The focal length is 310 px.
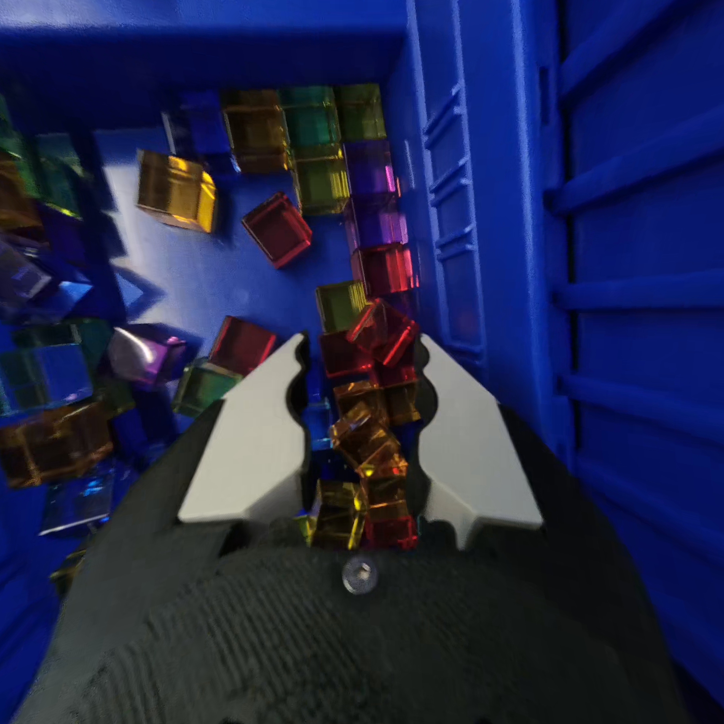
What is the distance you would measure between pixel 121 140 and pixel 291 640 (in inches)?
8.31

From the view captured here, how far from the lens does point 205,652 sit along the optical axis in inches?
1.65

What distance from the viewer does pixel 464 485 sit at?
0.068 meters

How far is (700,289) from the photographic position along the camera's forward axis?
69 millimetres

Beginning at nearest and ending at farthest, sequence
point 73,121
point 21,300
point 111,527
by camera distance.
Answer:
1. point 111,527
2. point 21,300
3. point 73,121

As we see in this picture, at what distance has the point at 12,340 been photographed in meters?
0.127

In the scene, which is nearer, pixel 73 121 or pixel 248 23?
pixel 248 23

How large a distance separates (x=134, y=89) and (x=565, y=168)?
0.569 ft

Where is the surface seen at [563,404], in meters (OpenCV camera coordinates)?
(0.071, 0.015, 0.107)

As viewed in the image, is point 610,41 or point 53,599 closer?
point 610,41

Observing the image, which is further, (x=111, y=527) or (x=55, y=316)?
(x=55, y=316)

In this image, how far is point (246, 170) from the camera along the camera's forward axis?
160mm

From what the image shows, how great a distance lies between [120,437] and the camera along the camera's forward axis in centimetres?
15.0

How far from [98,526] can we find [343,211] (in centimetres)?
19.1

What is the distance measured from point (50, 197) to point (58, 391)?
8.4 cm

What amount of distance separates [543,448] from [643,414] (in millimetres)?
38

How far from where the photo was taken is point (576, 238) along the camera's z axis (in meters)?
0.102

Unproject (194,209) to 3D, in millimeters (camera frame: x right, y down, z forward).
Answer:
(-78, -71, 143)

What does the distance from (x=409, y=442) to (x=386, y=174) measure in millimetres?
150

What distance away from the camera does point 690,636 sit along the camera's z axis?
0.088m

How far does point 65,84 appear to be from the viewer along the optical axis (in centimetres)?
12.3

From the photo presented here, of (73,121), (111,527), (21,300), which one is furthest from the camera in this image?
(73,121)

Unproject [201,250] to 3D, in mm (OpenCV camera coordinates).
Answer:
(-87, -60, 166)
